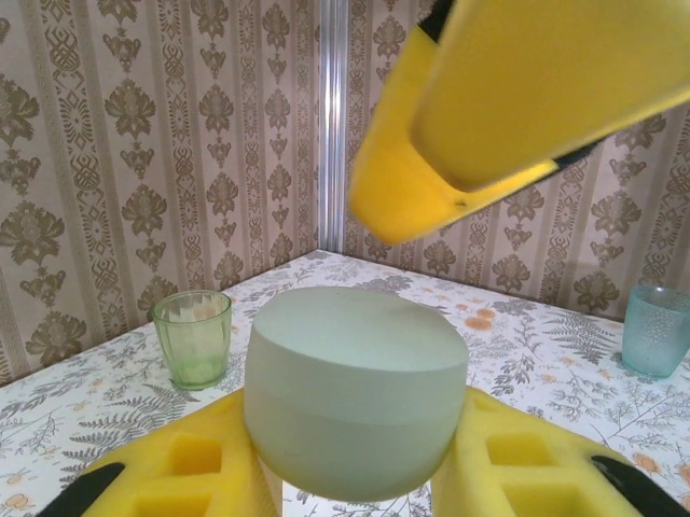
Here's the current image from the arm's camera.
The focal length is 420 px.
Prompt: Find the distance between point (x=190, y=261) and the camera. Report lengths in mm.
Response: 669

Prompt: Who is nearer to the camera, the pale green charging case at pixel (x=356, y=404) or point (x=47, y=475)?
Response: pale green charging case at pixel (x=356, y=404)

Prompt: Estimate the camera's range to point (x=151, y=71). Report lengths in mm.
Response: 553

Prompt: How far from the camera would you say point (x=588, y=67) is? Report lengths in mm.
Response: 54

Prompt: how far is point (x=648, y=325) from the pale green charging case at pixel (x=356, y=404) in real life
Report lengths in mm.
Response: 566

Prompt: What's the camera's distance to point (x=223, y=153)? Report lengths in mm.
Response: 683

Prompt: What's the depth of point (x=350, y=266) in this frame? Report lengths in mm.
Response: 846

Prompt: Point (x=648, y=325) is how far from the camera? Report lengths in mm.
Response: 494

